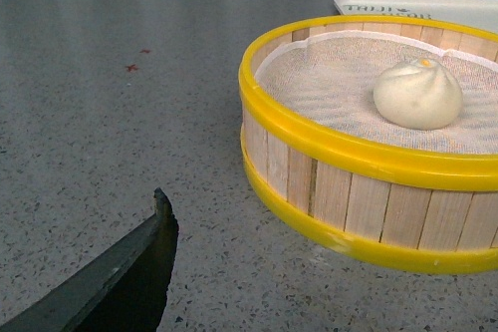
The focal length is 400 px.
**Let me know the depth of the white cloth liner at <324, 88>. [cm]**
roughly 30.5 cm

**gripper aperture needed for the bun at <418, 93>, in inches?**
roughly 2.3 in

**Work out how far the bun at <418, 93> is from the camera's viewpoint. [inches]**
roughly 9.8 in

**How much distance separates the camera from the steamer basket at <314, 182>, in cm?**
roughly 19.2 cm

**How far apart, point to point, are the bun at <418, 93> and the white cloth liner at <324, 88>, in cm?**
roughly 8.0 cm

